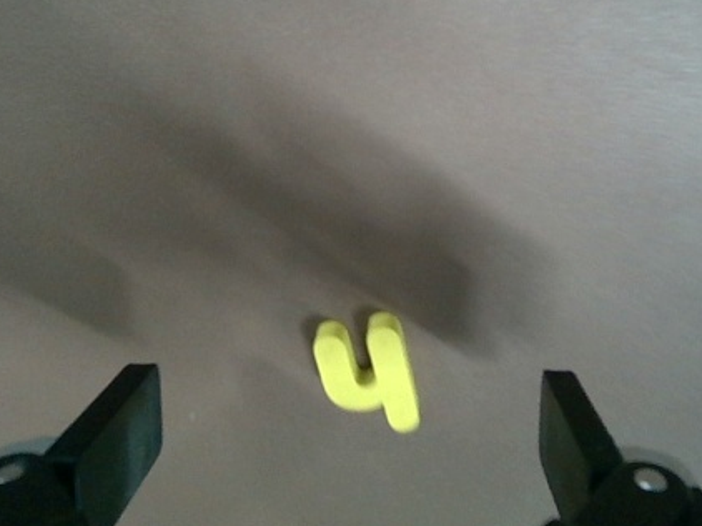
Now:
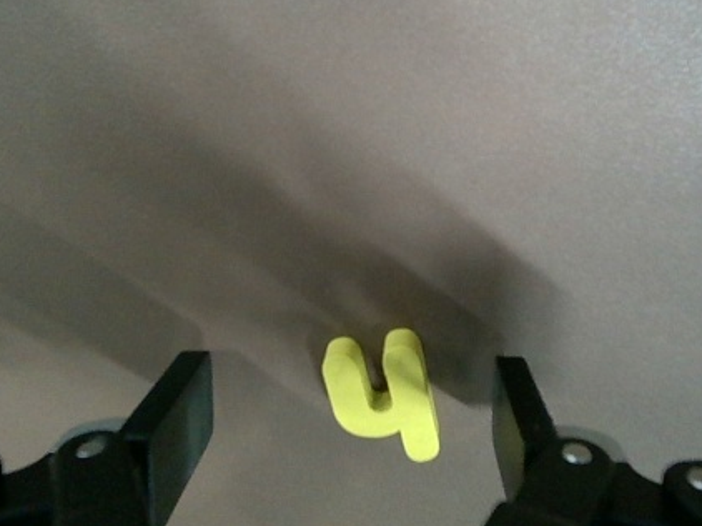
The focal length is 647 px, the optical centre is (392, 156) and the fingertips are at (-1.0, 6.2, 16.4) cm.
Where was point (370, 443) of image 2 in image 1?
[357, 416]
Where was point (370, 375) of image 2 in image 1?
[355, 353]
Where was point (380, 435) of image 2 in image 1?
[365, 408]
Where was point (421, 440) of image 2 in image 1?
[403, 412]
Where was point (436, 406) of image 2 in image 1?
[416, 381]
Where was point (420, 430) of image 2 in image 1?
[401, 403]
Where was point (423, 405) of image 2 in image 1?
[404, 380]
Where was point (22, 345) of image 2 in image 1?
[9, 316]
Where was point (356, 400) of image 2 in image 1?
[344, 377]
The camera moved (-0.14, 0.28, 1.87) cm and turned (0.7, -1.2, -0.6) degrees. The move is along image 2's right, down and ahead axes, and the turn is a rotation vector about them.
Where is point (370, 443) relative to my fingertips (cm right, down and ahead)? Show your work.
Match in image 1: (357, 416)
Lens distortion: small, but the shift is too small to rely on once the turn is undone
Depth by eye ≈ 16.1 cm
Right of the camera = (x − centre x) × depth / focal length = (370 − 392) × 16.1 / 647 = -0.5 cm
Down from the camera = (y − centre y) × depth / focal length = (443 − 156) × 16.1 / 647 = 7.1 cm
Offset = (right, down, depth) − fingertips = (-0.5, 7.1, 16.1) − (-1.0, 6.2, 16.4) = (0.5, 0.9, -0.3) cm
Would the fingertips close on that exact spot? yes
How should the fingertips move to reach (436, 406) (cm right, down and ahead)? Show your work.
Match in image 1: (416, 381)
Lens distortion: small, but the shift is too small to rely on once the turn is undone
Depth by eye ≈ 15.7 cm
Right of the camera = (x − centre x) × depth / focal length = (436 − 392) × 15.7 / 647 = 1.1 cm
Down from the camera = (y − centre y) × depth / focal length = (406 − 156) × 15.7 / 647 = 6.1 cm
Offset = (right, down, depth) − fingertips = (1.1, 6.1, 15.7) − (-1.0, 6.2, 16.4) = (2.1, -0.1, -0.7) cm
Would the fingertips close on that exact spot? maybe
